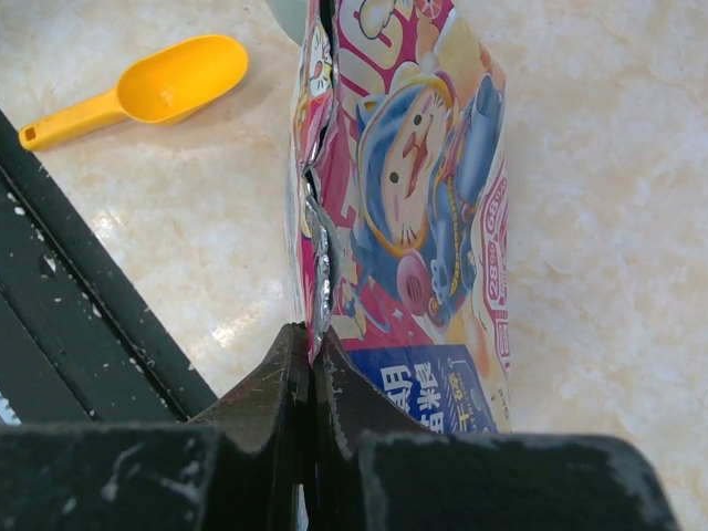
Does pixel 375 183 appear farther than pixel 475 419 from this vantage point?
No

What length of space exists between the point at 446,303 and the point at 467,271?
1.56 inches

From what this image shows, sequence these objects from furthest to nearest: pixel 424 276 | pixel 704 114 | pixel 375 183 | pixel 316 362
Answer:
pixel 704 114 → pixel 424 276 → pixel 375 183 → pixel 316 362

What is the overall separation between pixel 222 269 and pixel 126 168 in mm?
137

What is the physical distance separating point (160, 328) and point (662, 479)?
458 mm

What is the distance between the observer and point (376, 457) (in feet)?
0.11

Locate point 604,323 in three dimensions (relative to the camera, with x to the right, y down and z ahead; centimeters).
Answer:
(21.8, 5.1, 43.0)

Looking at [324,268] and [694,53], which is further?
[694,53]

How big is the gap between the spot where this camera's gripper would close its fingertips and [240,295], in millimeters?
297

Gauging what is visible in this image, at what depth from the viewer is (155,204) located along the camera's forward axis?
440 millimetres

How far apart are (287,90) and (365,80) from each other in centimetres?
30.6

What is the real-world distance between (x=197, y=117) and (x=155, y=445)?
46.5cm

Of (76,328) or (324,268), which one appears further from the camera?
(76,328)

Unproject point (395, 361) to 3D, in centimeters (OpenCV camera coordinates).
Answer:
(1.6, 3.7, 18.8)

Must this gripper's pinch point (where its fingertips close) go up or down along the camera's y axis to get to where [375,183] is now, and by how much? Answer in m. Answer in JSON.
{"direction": "up", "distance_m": 0.054}

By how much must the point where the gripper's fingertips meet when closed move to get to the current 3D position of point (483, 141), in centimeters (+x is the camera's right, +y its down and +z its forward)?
(9.0, -9.5, 13.8)

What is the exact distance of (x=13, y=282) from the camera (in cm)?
42.8

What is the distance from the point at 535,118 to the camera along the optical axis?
450mm

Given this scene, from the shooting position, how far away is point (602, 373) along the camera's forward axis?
1.397ft

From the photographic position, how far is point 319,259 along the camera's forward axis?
0.12 meters

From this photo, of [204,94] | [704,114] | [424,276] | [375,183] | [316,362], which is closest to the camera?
[316,362]

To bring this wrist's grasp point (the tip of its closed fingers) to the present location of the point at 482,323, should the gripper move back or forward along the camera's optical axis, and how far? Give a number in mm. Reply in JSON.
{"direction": "forward", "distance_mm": 159}

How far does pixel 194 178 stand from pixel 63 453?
1.453ft

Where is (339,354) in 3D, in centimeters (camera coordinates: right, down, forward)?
(-0.4, 2.1, 11.4)

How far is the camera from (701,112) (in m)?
0.45

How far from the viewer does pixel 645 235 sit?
439mm

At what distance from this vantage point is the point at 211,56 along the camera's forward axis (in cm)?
41.2
